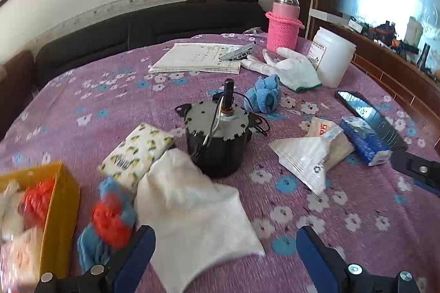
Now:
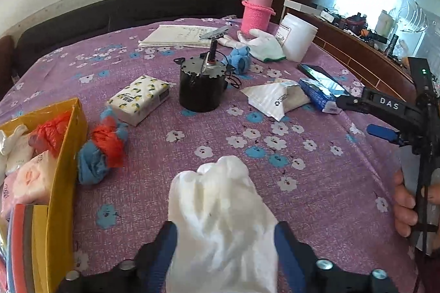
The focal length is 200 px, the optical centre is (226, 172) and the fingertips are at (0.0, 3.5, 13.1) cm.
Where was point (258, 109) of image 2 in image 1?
[292, 172]
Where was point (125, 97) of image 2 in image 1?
[120, 161]
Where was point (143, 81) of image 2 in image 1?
[142, 135]
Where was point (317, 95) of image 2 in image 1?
[364, 144]
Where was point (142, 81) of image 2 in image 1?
[140, 135]
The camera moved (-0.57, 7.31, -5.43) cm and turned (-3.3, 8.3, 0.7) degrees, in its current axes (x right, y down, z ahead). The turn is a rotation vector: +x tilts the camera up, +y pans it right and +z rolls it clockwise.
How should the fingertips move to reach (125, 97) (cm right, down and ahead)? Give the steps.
In image 1: (120, 161)
Lens distortion: too large to triangulate
Depth by eye ~ 21.2 cm
Right of the camera ~ -12.4 cm
Down from the camera ~ -9.3 cm
Offset = (right, down, depth) - fingertips = (-12.4, -9.3, 21.2) - (0.0, 3.5, 13.1) = (-12.4, -12.8, 8.1) cm
Would closing now pinch that exact spot? no
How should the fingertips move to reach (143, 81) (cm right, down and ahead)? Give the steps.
In image 1: (142, 135)
Lens distortion: too large to triangulate
Depth by eye ~ 23.3 cm
Right of the camera ~ -11.1 cm
Down from the camera ~ -12.2 cm
Offset = (right, down, depth) - fingertips = (-11.1, -12.2, 23.3) - (0.0, 3.5, 13.1) = (-11.1, -15.7, 10.2) cm
Would closing now pinch that exact spot? no
